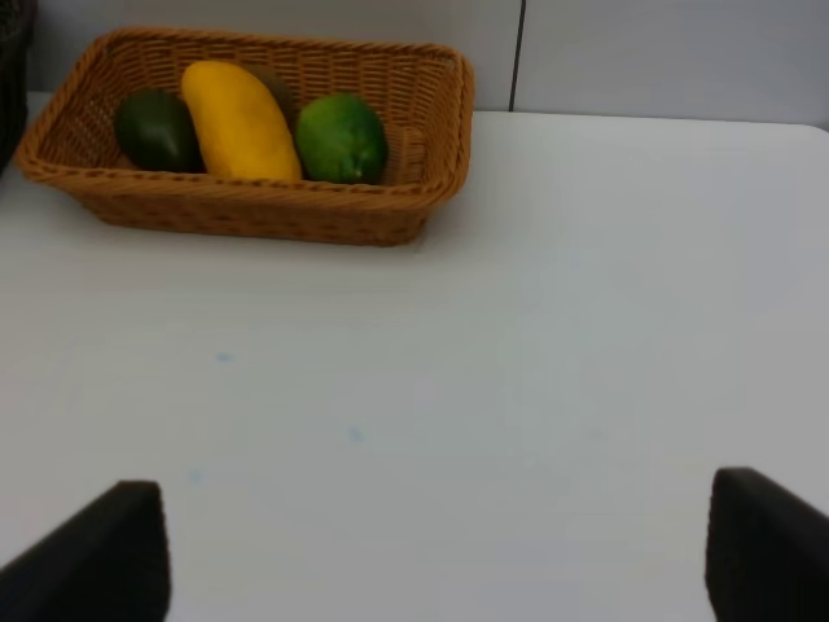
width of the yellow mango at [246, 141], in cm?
Something like 5.8 cm.
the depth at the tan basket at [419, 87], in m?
Estimated at 0.614 m.
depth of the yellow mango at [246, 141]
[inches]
Looks like 20.3 in.
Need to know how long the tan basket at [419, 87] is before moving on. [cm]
That's around 28.2 cm.
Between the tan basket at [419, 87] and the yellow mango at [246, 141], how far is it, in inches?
That's roughly 6.4 in.
